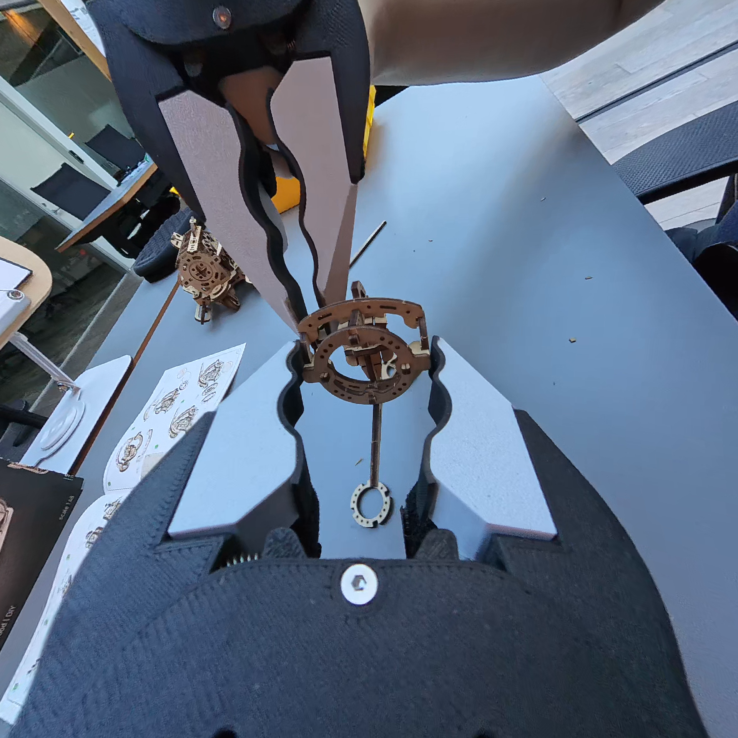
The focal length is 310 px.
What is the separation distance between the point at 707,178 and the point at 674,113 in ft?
4.726

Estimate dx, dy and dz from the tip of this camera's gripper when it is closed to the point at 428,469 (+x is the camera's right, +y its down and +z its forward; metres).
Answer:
(0.015, 0.038, -0.079)

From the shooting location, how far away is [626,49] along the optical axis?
1541mm

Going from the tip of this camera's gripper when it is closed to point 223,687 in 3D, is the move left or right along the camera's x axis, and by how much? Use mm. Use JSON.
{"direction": "left", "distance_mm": 18}

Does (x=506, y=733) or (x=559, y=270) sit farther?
(x=559, y=270)

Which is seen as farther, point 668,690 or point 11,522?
point 11,522

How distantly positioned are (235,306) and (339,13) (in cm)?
31.9

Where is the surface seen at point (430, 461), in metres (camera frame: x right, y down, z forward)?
(0.015, 0.023, 0.076)

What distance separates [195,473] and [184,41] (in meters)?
0.140

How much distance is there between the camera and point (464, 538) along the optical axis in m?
0.067

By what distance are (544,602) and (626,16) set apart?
0.385m

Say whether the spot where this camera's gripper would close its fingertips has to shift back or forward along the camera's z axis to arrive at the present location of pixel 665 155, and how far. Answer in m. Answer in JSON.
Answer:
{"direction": "forward", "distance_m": 0.176}

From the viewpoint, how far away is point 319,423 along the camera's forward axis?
0.762 ft

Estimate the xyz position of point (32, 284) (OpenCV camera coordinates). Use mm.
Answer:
(-410, -103, 377)

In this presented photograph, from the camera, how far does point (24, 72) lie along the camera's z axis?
3.742 metres

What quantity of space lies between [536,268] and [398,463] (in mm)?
163

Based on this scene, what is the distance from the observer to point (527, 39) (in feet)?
0.720

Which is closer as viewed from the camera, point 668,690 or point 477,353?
point 668,690

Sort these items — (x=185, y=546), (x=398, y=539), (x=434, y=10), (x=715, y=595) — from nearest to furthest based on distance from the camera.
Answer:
(x=185, y=546) < (x=715, y=595) < (x=398, y=539) < (x=434, y=10)

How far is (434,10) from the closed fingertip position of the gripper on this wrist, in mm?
217

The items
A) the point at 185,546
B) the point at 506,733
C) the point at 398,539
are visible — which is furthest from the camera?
the point at 398,539

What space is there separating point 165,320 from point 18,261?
0.529 ft

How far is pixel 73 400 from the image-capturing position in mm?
463

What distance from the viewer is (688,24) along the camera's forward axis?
1.417 m

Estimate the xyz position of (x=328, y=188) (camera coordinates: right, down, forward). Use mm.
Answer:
(-16, -71, 121)

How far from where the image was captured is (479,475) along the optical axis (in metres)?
0.072

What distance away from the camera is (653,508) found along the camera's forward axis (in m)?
0.127
